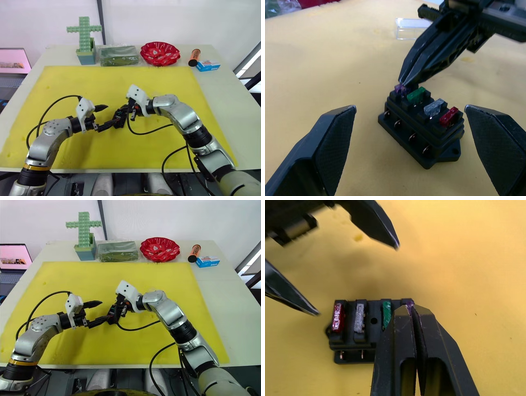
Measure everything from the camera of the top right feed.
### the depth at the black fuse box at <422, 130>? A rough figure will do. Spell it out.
twelve centimetres

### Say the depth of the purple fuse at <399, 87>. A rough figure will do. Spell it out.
fourteen centimetres

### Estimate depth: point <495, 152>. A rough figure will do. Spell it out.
seven centimetres

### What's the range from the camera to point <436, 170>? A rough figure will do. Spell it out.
thirteen centimetres

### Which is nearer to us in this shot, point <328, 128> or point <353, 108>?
point <328, 128>

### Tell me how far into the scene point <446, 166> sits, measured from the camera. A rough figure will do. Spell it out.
thirteen centimetres

